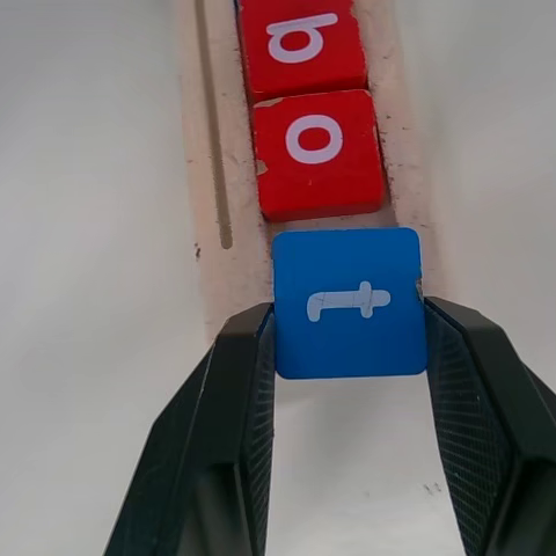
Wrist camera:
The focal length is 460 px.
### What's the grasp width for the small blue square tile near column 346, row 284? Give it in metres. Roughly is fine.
0.03

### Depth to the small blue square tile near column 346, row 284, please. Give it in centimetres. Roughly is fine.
10

